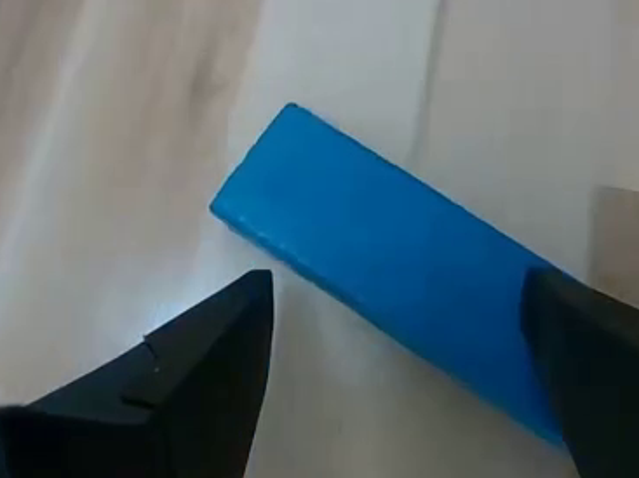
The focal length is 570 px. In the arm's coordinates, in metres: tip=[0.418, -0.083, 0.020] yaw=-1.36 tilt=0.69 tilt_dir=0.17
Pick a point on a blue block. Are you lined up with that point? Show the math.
Blue block: pixel (375, 242)
Where the gripper would land if lowered straight down: (396, 301)
Offset right in the picture: about -0.005 m
Offset up in the picture: about 0.010 m
Picture right, in the arm's axes = (cos(yaw), sin(yaw)) = (cos(-1.36), sin(-1.36)) = (0.209, -0.978)
Picture up, in the arm's axes = (-sin(yaw), cos(yaw)) = (0.978, 0.209)
Move = offset right * picture right + offset up * picture up = -0.005 * (0.209, -0.978) + 0.010 * (0.978, 0.209) = (0.009, 0.007) m
New position = tip + move = (0.418, -0.083) + (0.009, 0.007) = (0.427, -0.076) m
Distance to move = sqrt(0.009^2 + 0.007^2) = 0.011 m
Lined up (within 0.02 m)? 0.011 < 0.02, so yes
